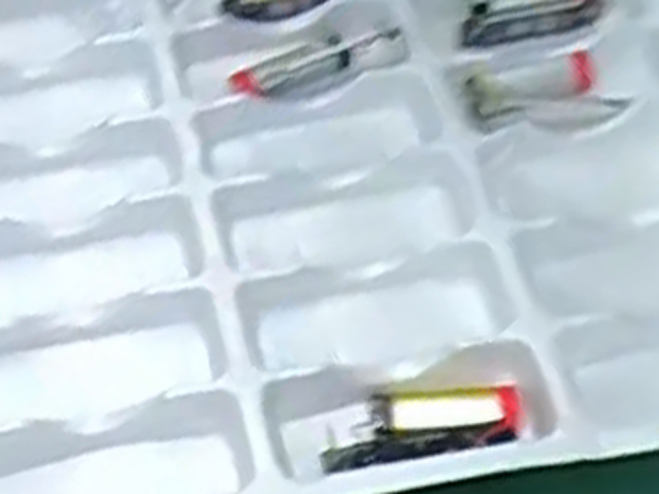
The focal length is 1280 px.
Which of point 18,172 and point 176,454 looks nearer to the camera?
point 176,454

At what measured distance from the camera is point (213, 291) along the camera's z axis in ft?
1.626

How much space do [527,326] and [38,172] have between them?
0.222m

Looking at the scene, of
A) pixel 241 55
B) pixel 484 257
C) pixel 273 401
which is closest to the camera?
pixel 273 401

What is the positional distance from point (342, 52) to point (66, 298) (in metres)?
0.173

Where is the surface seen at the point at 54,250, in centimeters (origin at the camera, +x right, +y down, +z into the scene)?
(-11.4, 0.1, 52.8)

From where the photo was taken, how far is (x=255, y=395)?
0.466 metres

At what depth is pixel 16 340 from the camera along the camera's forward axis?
1.611 feet

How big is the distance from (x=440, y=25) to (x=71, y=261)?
0.209 metres

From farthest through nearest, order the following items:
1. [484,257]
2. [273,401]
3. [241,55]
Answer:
1. [241,55]
2. [484,257]
3. [273,401]

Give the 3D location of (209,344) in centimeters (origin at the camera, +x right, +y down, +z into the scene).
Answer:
(-4.7, 3.8, 49.9)

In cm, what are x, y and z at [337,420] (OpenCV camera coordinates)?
(0.3, 6.4, 46.9)

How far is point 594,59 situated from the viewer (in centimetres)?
59.6

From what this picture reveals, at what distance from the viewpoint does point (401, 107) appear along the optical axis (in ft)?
1.924

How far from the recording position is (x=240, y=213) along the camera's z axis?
1.775ft

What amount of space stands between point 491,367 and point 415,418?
0.114 feet

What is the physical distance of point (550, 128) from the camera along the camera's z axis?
56.3 centimetres

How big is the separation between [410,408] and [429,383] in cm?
1.3

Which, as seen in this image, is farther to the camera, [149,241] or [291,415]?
[149,241]

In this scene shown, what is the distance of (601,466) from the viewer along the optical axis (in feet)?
1.466

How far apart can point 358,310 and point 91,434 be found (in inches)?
4.89

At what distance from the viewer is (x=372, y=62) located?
59.3 cm

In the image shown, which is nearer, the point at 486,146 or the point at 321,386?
the point at 321,386
